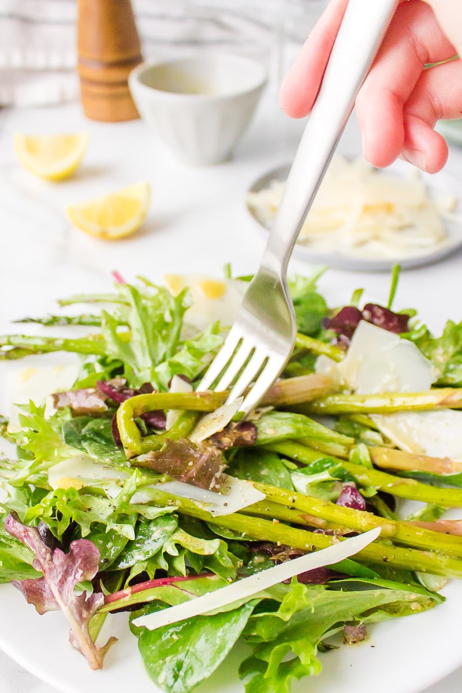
Measure the purple-tinged leaf @ x=63, y=585 for me, longest side.
A. 11.2 centimeters B. 7.1 centimeters
B
Measure the lemon wedge @ x=112, y=212 for me, longest side.
A. 2.6 centimeters B. 5.4 centimeters
B
open gripper how much for the white ceramic bowl?
A. 5.3 centimeters B. 14.6 centimeters C. 8.8 centimeters D. 3.2 centimeters
C
